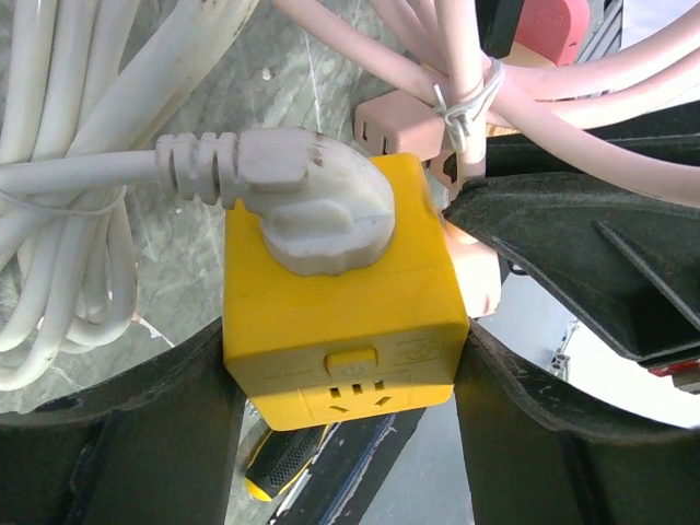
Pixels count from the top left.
Which has more distance from the camera: pixel (11, 224) or pixel (656, 221)?

Pixel (11, 224).

ok so pixel (353, 188) and pixel (247, 30), which one is further away from the camera in this shot

Pixel (247, 30).

What distance is pixel (677, 216) from the camera at?

10.7 centimeters.

Which one is closer to the lens, pixel (596, 53) or pixel (628, 295), in this image?

Pixel (628, 295).

What is the true 3D distance from pixel (677, 216) to pixel (247, 30)?

18.1 centimeters.

